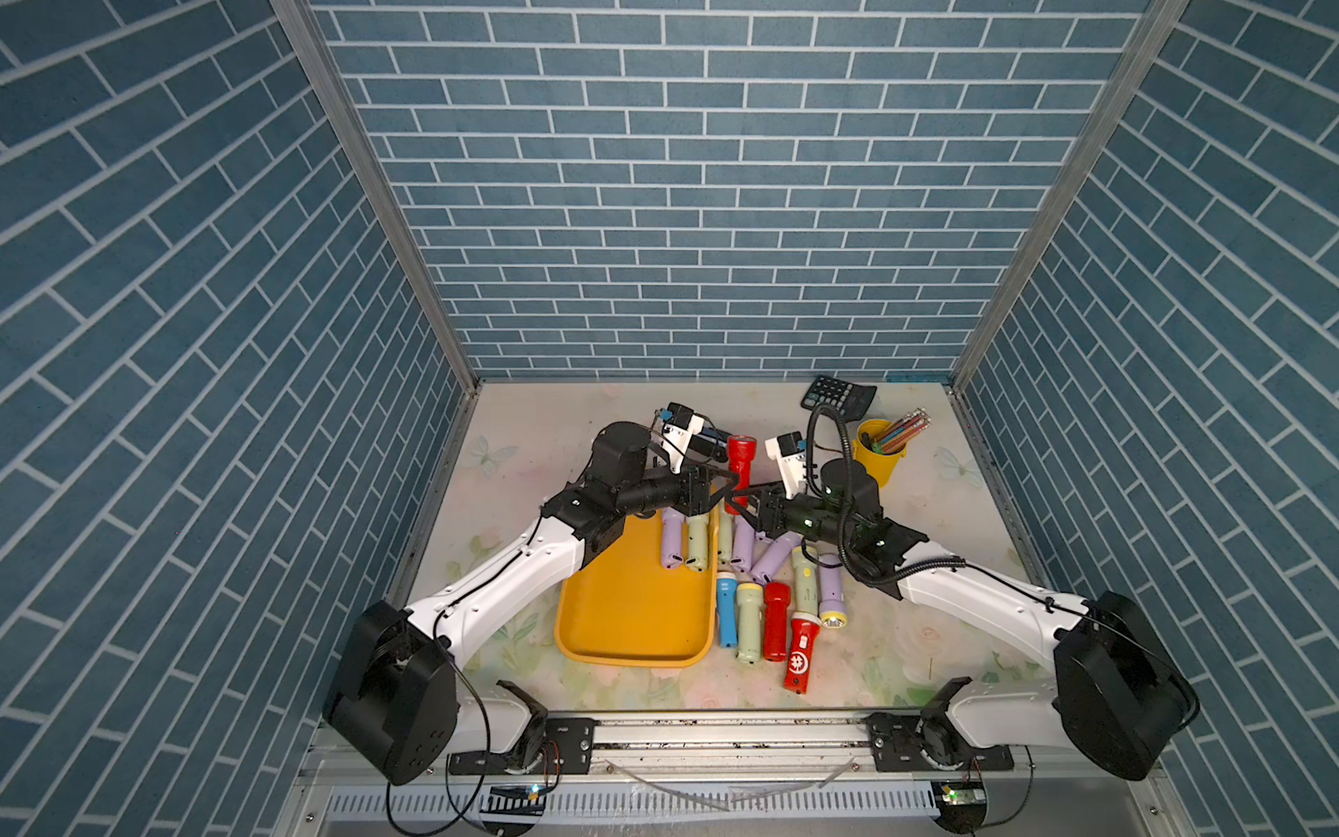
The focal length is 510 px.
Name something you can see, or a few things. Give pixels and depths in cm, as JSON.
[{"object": "red flashlight white logo", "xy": [804, 632], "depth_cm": 83.2}, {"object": "black desk calculator", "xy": [842, 400], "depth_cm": 117.7}, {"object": "green flashlight", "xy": [749, 596], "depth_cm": 86.5}, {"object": "coloured pens bundle", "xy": [893, 439], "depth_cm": 97.8}, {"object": "red flashlight lower plain", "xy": [775, 609], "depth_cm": 86.3}, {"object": "blue flashlight", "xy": [728, 582], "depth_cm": 88.2}]
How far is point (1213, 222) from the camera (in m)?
0.67
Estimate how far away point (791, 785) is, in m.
0.72
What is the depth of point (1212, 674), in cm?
66.5
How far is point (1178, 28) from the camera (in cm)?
72.1
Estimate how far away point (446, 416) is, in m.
1.19
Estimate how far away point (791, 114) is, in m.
0.83
